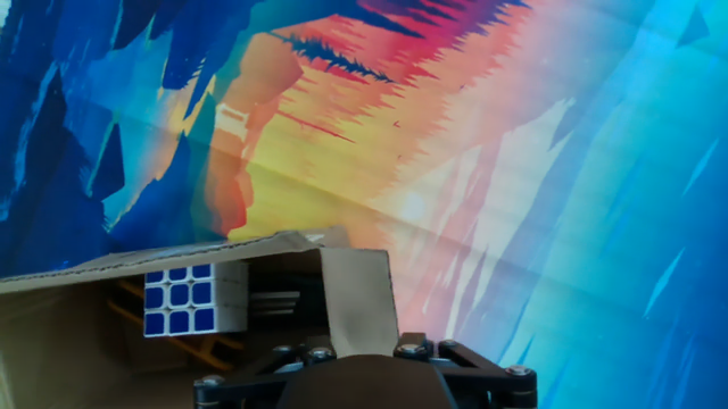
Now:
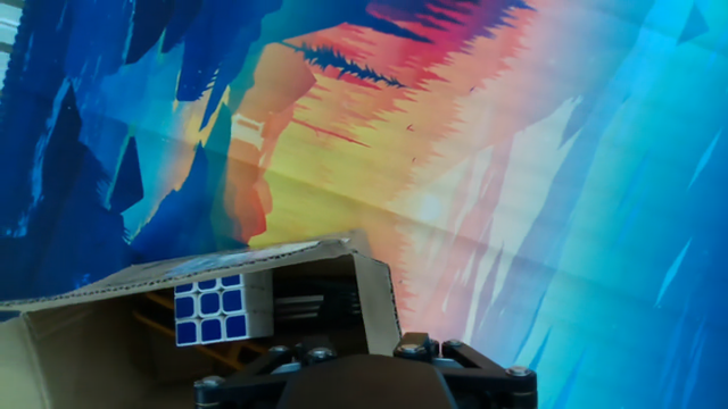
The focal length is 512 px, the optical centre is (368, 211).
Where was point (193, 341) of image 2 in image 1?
[161, 332]
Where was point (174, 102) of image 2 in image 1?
[159, 90]
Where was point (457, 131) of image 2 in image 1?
[445, 129]
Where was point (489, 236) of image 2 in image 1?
[473, 239]
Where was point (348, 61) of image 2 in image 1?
[337, 54]
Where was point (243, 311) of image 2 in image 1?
[213, 305]
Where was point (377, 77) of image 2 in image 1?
[365, 71]
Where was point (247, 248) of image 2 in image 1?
[225, 240]
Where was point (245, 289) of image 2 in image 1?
[215, 281]
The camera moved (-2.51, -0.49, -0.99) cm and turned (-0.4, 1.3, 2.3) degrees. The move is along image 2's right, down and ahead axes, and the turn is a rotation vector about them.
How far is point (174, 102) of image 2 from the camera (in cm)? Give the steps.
In image 1: (159, 90)
Lens distortion: small
Without the rotation = (159, 90) rotated by (0.4, -1.3, -2.3) degrees = (140, 94)
Shift in x = 140 - 174 = -34 px
Pixels from centre = 140 - 368 = -228 px
Depth = (focal length * move right - pixels from centre * move ahead) / shift = (512 * (-2.51) - (-228) * (-0.99)) / (-34) = (-1285.12 - 225.72) / (-34) = -1510.84 / (-34) = 44.4 cm
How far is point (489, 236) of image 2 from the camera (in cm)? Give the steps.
In image 1: (473, 239)
Lens distortion: small
Without the rotation = (473, 239) rotated by (0.4, -1.3, -2.3) degrees = (462, 231)
Shift in x = 462 - 489 = -27 px
Pixels from centre = 462 - 368 = 94 px
Depth = (focal length * move right - pixels from centre * move ahead) / shift = (512 * (-2.51) - 94 * (-0.99)) / (-27) = (-1285.12 - (-93.06)) / (-27) = -1192.06 / (-27) = 44.2 cm
